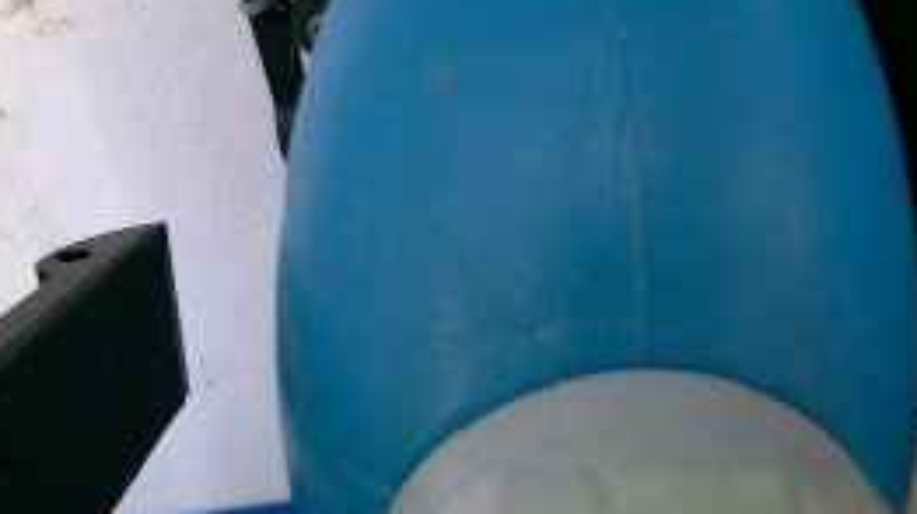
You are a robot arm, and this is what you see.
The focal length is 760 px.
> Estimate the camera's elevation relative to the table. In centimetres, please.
It's 25.2 centimetres up.
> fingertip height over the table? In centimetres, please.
I'd estimate 14.7 centimetres.
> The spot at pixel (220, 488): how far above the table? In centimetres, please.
Its height is 0.0 centimetres.
